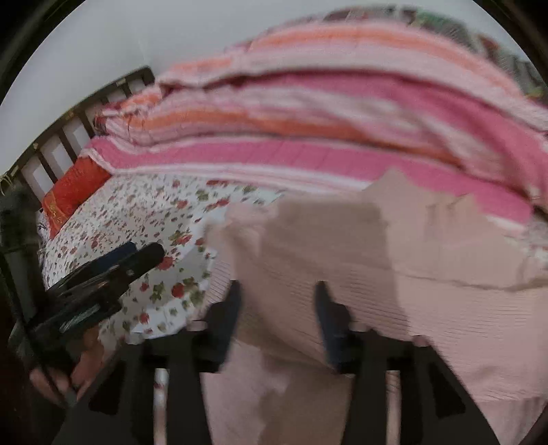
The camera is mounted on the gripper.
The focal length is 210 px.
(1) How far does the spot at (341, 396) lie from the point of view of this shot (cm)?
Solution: 10.8 centimetres.
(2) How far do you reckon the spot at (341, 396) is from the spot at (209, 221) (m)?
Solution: 0.237 metres.
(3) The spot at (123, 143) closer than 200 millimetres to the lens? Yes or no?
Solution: No.
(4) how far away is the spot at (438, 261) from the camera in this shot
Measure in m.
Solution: 0.151 metres.
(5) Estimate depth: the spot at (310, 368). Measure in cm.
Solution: 12.7 centimetres.
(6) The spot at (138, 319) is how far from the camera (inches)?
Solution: 6.8 inches.
